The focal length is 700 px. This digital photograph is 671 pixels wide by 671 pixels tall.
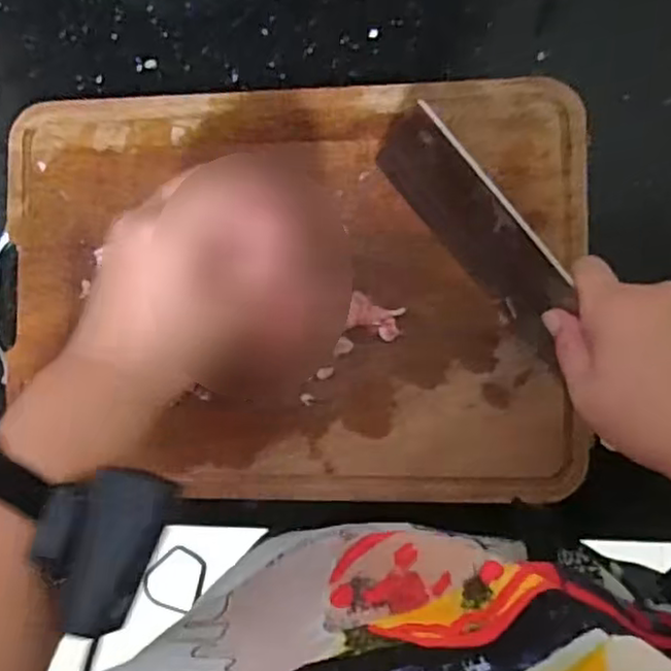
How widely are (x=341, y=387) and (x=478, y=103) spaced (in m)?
0.21

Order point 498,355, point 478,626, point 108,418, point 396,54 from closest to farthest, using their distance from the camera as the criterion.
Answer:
point 478,626 → point 108,418 → point 498,355 → point 396,54

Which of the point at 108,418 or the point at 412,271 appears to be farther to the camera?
the point at 412,271

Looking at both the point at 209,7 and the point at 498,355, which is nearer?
the point at 498,355

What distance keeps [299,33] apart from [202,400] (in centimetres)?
27.6

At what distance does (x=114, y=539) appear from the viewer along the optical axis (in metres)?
0.28

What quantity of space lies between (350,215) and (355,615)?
269mm

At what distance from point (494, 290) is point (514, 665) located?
25.7 cm

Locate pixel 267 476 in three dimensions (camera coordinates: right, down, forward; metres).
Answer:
(-0.046, 0.096, 0.473)

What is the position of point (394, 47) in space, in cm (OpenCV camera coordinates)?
(4.2, -20.6, 51.6)

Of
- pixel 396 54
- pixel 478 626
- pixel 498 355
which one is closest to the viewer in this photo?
pixel 478 626

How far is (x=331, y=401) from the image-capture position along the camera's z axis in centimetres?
47.7

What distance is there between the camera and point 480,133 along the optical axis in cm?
48.1

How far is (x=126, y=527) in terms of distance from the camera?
28.5 cm

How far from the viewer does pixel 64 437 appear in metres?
0.31

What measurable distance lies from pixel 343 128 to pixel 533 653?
353 mm

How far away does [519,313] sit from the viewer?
463 mm

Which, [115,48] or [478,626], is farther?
[115,48]

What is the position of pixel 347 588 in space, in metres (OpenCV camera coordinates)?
(0.006, 0.120, 0.330)

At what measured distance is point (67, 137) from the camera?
0.51 metres

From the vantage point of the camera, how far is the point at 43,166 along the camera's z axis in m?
0.50

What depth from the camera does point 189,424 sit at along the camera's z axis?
0.48m

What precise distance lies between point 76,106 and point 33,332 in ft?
0.54
